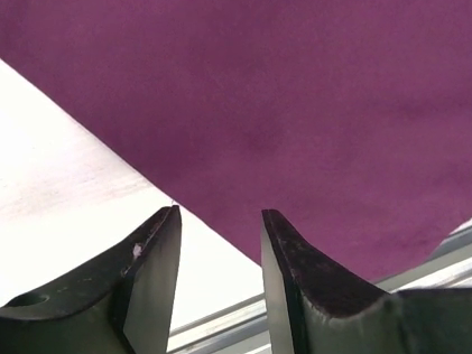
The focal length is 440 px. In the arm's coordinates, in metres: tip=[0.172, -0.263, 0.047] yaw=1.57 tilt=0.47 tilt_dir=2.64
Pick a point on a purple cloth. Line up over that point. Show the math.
Purple cloth: at (357, 64)
Spot straight below the gripper: (200, 167)
Offset right in the image ≈ 0.064 m
Offset up in the image ≈ 0.040 m
Image right, in the arm's axes = (cos(yaw), sin(yaw)) = (cos(1.57), sin(1.57)) = (0.001, 1.000)
Image up, in the arm's axes = (-sin(yaw), cos(yaw)) = (-1.000, 0.001)
Move = offset right · image right + offset up · image up = 0.064 · (0.001, 1.000) + 0.040 · (-1.000, 0.001) = (-0.040, 0.064) m
Goal = tip + move = (0.172, -0.263) + (-0.040, 0.064) = (0.132, -0.199) m
Length of the move = √((-0.040)² + 0.064²) = 0.075 m
Lined up before moving (within 0.02 m)? 0.075 ≥ 0.02, so no
